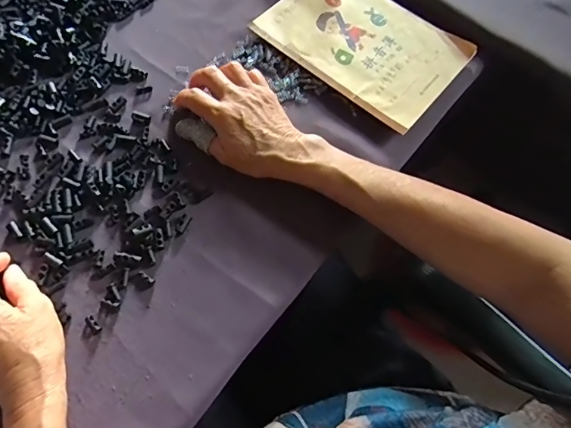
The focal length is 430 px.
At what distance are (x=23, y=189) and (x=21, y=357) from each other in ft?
0.52

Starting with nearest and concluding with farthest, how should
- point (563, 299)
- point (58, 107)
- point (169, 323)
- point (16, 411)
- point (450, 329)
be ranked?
point (16, 411) < point (563, 299) < point (169, 323) < point (58, 107) < point (450, 329)

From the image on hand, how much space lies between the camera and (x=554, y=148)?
0.57 m

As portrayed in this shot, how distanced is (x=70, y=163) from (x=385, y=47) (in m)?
0.35

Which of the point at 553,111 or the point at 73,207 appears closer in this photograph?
the point at 73,207

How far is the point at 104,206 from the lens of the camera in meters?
0.38

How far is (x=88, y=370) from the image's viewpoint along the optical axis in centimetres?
34.3

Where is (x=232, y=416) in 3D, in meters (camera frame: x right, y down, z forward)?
(-0.052, 0.186, 0.416)

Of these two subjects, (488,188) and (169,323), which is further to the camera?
(488,188)

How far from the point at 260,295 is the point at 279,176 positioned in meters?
0.11

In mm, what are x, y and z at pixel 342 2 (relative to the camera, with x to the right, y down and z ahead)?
(66, -248, 489)

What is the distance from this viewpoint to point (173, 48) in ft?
1.51

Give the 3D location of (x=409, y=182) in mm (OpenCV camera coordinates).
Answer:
(104, -28, 374)

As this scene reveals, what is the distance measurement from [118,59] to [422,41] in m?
0.34

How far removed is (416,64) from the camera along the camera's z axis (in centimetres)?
46.6

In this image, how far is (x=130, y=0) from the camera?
18.53 inches

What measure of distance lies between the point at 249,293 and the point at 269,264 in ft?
0.10

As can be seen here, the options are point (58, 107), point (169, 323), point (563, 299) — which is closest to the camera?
point (563, 299)

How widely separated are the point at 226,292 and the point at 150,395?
3.84 inches

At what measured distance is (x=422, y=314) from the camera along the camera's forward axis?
1.521 feet

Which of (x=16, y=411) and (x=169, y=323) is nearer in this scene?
(x=16, y=411)

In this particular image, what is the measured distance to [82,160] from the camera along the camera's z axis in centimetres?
39.7

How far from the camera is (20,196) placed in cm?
37.8
